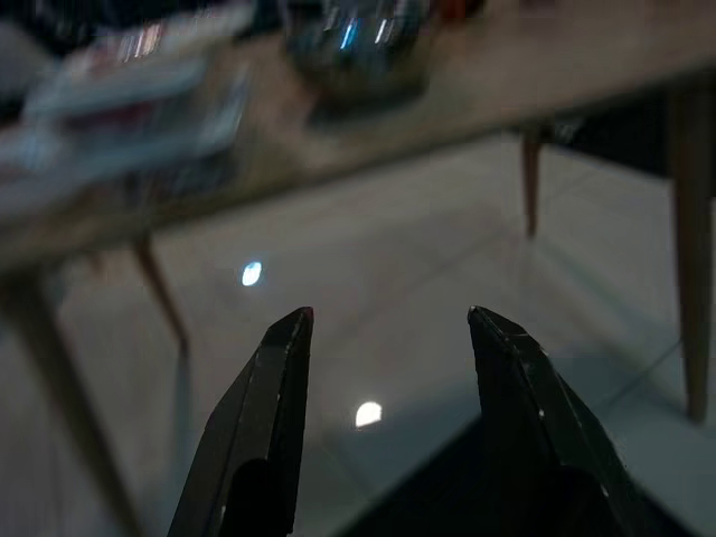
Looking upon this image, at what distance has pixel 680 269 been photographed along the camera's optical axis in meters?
0.642

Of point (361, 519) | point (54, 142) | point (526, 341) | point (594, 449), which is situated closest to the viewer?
point (594, 449)

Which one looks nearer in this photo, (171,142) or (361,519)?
(171,142)

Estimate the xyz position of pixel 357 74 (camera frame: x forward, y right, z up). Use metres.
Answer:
(0.374, -0.004, 0.162)

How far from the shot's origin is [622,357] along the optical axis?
0.891 meters

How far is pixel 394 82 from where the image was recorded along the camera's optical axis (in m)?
0.382

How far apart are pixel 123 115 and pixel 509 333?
312 millimetres

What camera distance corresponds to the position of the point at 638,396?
0.827 meters

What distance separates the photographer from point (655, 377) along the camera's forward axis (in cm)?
84.8

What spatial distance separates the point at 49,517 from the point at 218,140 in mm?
960

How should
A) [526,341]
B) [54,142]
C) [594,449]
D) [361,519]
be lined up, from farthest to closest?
[361,519]
[54,142]
[526,341]
[594,449]

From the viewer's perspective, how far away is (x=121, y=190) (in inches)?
12.32

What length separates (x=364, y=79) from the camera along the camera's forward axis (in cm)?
37.5

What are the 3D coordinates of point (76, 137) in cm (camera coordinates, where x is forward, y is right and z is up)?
(30.7, -19.9, 9.0)

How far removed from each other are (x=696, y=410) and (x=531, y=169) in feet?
1.916

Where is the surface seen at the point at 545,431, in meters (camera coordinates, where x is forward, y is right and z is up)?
(0.071, 0.029, -0.026)

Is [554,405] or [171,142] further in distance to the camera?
[171,142]

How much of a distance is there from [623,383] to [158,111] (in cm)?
90.9

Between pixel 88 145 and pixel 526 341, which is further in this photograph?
pixel 88 145

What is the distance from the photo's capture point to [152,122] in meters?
0.310

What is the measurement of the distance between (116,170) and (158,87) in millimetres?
66

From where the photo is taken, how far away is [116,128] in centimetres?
30.7

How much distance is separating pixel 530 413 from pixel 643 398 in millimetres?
928
